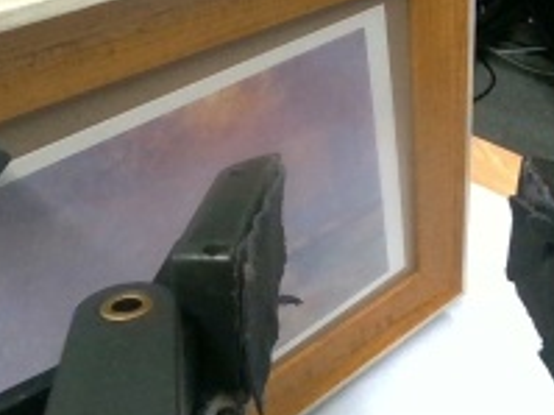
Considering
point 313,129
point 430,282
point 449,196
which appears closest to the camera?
point 313,129

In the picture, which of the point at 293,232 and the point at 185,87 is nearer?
the point at 185,87

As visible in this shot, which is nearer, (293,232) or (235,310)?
(235,310)

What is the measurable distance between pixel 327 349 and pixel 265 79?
5.29 inches

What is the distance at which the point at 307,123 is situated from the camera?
8.59 inches

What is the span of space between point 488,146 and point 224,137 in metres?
0.347

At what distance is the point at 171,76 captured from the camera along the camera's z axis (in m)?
0.178

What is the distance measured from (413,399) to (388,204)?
9.8cm

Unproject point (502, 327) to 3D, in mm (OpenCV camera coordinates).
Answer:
(123, 65, 322)

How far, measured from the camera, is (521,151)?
1528 millimetres

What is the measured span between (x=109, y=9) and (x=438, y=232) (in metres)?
0.189

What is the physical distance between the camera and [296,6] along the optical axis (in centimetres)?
19.2

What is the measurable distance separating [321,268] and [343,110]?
69 mm

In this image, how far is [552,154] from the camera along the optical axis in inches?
59.52

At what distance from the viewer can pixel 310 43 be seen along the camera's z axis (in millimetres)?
203

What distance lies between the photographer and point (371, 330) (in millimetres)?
290

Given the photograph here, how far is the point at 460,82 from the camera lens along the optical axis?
23.9cm

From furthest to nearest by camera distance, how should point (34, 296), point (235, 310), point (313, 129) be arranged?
1. point (313, 129)
2. point (34, 296)
3. point (235, 310)

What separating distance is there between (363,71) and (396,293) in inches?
4.71

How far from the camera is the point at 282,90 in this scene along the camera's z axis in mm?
205

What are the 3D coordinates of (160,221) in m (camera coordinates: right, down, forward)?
(-0.036, 0.004, 0.197)

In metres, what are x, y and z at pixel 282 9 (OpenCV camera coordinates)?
(0.002, -0.062, 0.189)

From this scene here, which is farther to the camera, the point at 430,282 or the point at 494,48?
the point at 494,48
